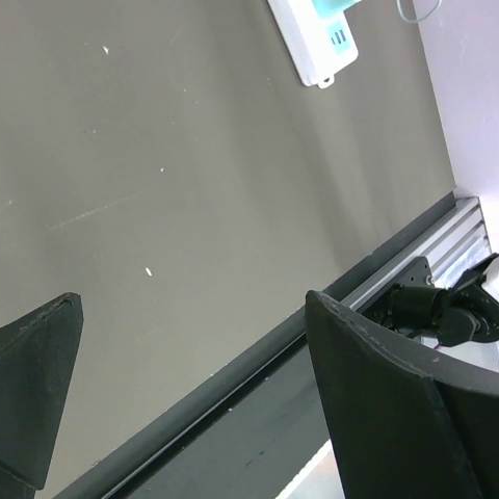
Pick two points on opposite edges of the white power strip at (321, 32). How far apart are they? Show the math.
True size: about 7.0 cm
Opposite edges: (288, 47), (346, 23)
Size in the image = sqrt((346 - 288)^2 + (47 - 23)^2) = 63 px
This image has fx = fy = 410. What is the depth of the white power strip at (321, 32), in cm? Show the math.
Distance from the camera = focal length * true size / size in the image = 410 * 7.0 / 63 = 45.6 cm
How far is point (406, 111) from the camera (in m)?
0.581
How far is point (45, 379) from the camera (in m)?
0.115
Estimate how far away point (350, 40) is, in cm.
45.3
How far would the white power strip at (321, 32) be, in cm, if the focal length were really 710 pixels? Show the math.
Distance from the camera = focal length * true size / size in the image = 710 * 7.0 / 63 = 78.9 cm
